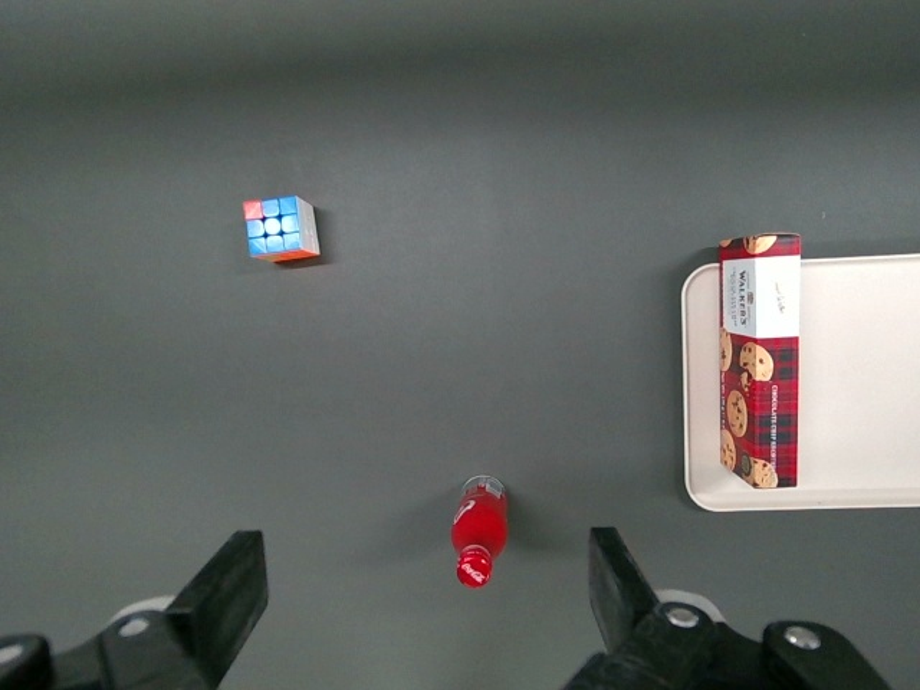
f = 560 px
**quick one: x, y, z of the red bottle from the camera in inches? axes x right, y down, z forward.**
(0.6, 5.7, 19.0)

